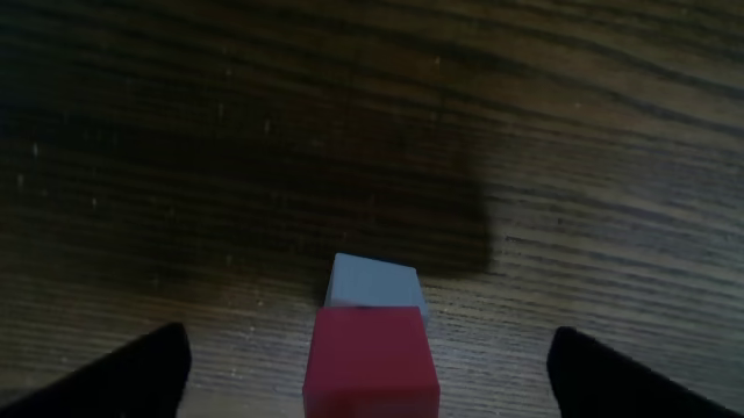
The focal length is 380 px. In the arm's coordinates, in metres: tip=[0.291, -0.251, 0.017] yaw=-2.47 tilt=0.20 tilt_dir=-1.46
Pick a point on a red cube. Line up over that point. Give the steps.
Red cube: pixel (372, 362)
Spot straight below the gripper: (361, 295)
Gap right in the image ≈ 0.001 m
Gap up in the image ≈ 0.011 m, ignoring height (the point only appears below the landing spot because of the viewpoint)
Image right, in the arm's axes = (cos(yaw), sin(yaw)) = (cos(-2.47), sin(-2.47)) = (-0.783, -0.622)
Image up, in the arm's axes = (-sin(yaw), cos(yaw)) = (0.622, -0.783)
Move = gap right × image right + gap up × image up = 0.001 × (-0.783, -0.622) + 0.011 × (0.622, -0.783) = (0.006, -0.009) m
New position = tip + move = (0.291, -0.251) + (0.006, -0.009) = (0.297, -0.260) m
Distance to move = √(0.006² + (-0.009)²) = 0.011 m
Already lined up (within 0.02 m)? 0.011 < 0.02, so yes
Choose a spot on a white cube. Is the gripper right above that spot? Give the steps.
White cube: pixel (372, 282)
Spot straight below the gripper: (361, 295)
Gap right in the image ≈ 0.003 m
Gap up in the image ≈ 0.012 m
Image right, in the arm's axes = (cos(yaw), sin(yaw)) = (cos(-2.47), sin(-2.47)) = (-0.783, -0.622)
Image up, in the arm's axes = (-sin(yaw), cos(yaw)) = (0.622, -0.783)
Move = gap right × image right + gap up × image up = 0.003 × (-0.783, -0.622) + 0.012 × (0.622, -0.783) = (0.005, -0.011) m
New position = tip + move = (0.291, -0.251) + (0.005, -0.011) = (0.296, -0.262) m
Distance to move = √(0.005² + (-0.011)²) = 0.012 m
Lined up (within 0.02 m)? 0.012 < 0.02, so yes
